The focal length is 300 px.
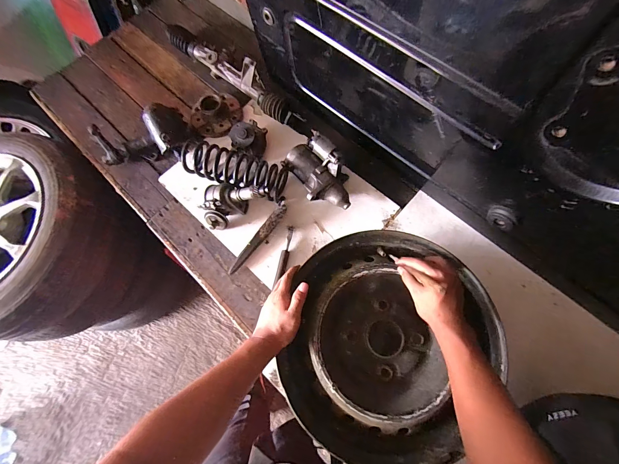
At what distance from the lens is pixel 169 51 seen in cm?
92.3

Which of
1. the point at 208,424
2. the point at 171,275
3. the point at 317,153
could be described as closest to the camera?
the point at 208,424

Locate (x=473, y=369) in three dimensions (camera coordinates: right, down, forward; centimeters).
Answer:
(21.3, 17.9, 38.9)

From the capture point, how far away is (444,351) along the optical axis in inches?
16.89

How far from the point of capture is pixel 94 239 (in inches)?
31.78

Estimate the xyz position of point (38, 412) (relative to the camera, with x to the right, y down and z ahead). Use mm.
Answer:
(-1128, 750, 1242)

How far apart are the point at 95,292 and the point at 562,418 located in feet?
3.622

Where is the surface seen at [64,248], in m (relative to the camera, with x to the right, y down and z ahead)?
(-0.613, 0.041, 0.746)

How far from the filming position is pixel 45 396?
4.052 ft

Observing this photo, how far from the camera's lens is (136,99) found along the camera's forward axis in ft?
2.981

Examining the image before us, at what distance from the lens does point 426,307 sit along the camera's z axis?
1.513 ft

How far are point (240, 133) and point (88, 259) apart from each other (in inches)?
21.11

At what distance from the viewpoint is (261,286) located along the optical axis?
0.699 metres

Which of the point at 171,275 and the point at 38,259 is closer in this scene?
the point at 38,259

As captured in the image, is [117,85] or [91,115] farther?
[117,85]

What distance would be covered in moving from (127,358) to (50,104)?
1010 millimetres

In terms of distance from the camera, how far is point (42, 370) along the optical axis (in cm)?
128.2

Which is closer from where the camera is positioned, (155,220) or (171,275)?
(155,220)

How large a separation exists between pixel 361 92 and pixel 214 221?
0.499 metres

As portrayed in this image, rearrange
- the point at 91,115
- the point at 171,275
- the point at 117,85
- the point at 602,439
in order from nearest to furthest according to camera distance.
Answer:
1. the point at 602,439
2. the point at 91,115
3. the point at 117,85
4. the point at 171,275

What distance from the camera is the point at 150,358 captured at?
128.8 centimetres

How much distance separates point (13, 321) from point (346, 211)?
33.50 inches

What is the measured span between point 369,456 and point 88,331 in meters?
1.348
